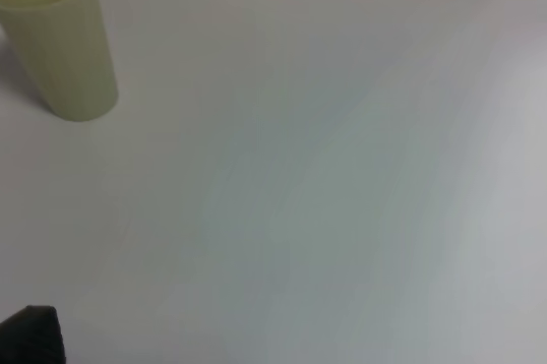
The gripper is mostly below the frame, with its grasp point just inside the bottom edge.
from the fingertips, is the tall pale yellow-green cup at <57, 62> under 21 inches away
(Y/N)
Y
